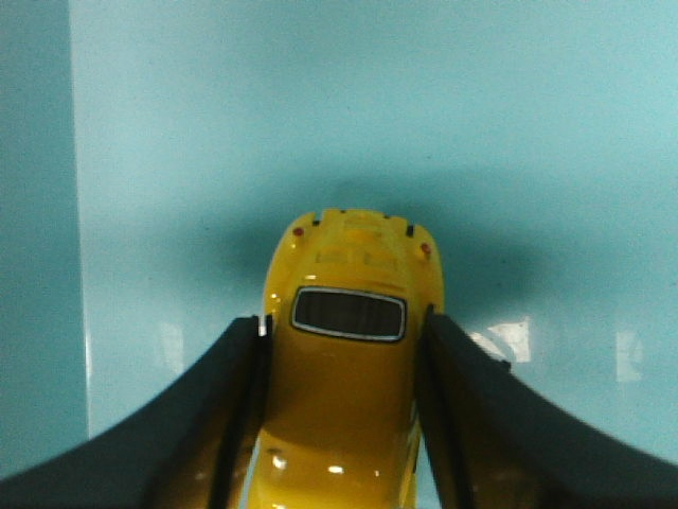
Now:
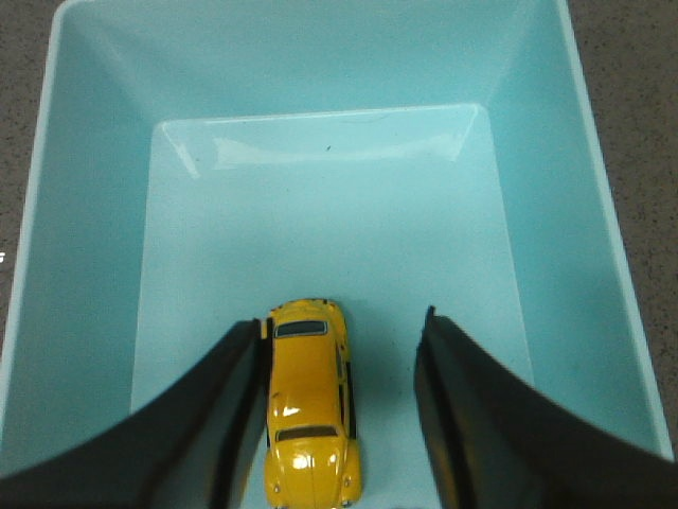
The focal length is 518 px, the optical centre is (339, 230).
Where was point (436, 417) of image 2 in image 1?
on the gripper
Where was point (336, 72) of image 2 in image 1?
out of view
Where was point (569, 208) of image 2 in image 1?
out of view
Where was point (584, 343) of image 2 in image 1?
out of view
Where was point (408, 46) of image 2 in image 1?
out of view
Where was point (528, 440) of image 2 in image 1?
on the gripper
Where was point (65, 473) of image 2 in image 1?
on the gripper
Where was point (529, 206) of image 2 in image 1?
out of view
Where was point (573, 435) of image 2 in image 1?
on the gripper
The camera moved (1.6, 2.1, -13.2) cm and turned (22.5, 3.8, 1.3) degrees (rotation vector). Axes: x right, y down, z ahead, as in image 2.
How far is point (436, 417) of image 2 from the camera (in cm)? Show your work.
In image 1: it moves with the camera, so can't triangulate
Depth ≈ 10.2 cm
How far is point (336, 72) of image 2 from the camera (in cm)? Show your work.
In image 1: out of view, so can't triangulate
Depth ≈ 30.0 cm
